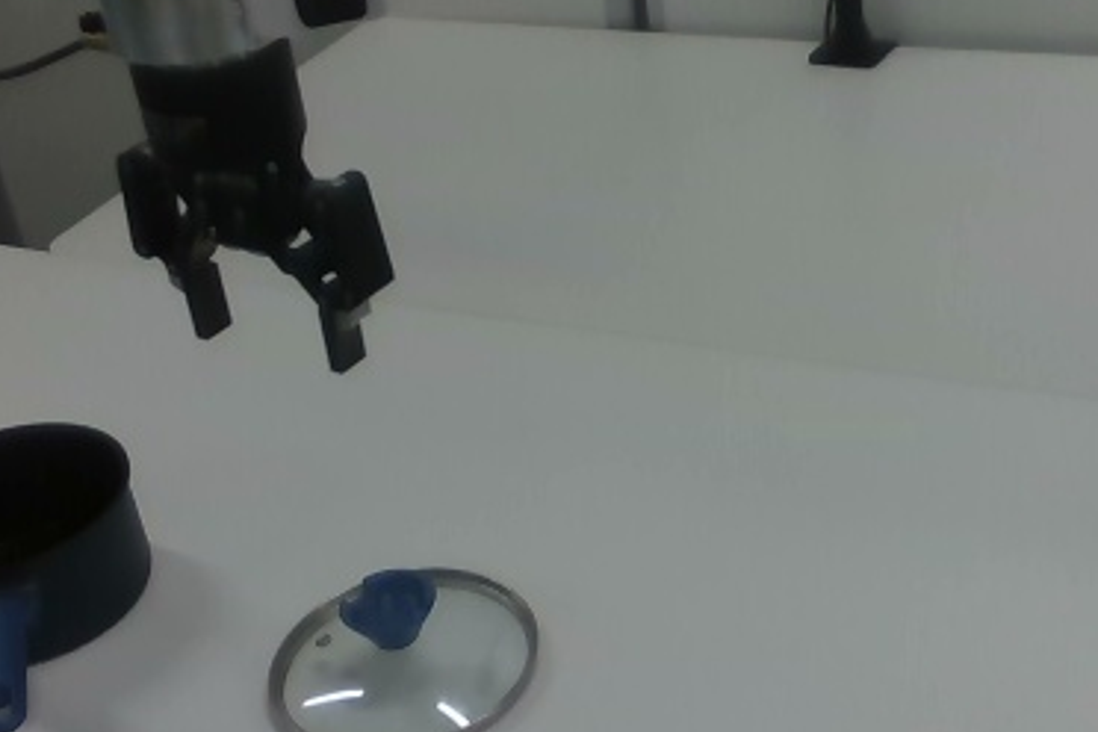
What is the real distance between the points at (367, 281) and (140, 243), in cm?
14.3
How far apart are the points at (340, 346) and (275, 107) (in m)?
0.124
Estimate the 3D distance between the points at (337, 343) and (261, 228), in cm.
6.9
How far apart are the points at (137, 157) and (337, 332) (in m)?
0.135
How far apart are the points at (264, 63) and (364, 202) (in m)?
0.078
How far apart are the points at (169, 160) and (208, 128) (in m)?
0.030
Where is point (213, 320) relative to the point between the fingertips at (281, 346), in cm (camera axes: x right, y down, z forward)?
-3.9, -1.5, 1.7
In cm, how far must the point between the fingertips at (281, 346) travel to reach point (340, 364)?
5.0
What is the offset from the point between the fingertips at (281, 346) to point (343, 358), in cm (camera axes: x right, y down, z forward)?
3.7, 0.7, -3.4
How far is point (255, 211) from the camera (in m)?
0.857
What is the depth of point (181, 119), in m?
0.819
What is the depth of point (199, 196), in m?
0.868
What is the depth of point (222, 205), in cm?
87.2
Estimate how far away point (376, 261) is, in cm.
86.1
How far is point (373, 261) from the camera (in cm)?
86.2
